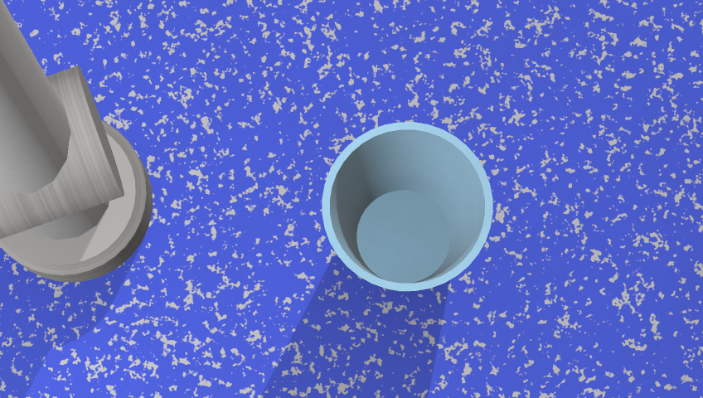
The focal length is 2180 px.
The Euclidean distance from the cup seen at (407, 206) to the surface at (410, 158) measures 5.1 centimetres.
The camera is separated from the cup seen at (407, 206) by 92.9 centimetres.
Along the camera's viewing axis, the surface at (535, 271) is 92.9 centimetres out.
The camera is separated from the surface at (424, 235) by 92.8 centimetres.
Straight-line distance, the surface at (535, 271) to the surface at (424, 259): 4.8 centimetres.
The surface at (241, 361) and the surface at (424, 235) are 9.4 centimetres apart.
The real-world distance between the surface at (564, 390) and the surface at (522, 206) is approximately 8.0 centimetres.
